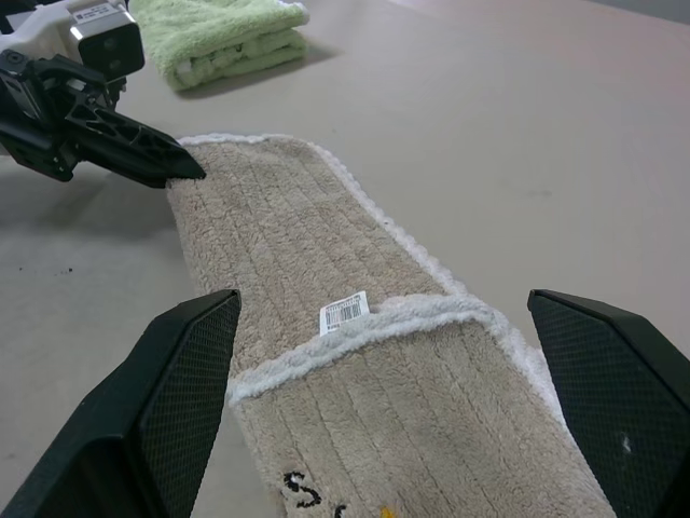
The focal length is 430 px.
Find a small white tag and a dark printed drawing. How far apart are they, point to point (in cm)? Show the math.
Small white tag: at (345, 312), depth ≈ 18.3 cm
Dark printed drawing: at (307, 492), depth ≈ 13.9 cm
Difference in the image plane ≈ 5.5 cm
Depth difference = 18.3 − 13.9 = 4.4 cm
Distance = √(difference in the image plane² + depth difference²) = √(5.5² + 4.4²) = 7.0 cm
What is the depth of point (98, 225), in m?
0.250
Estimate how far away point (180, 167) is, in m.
0.247
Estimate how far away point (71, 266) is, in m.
0.229
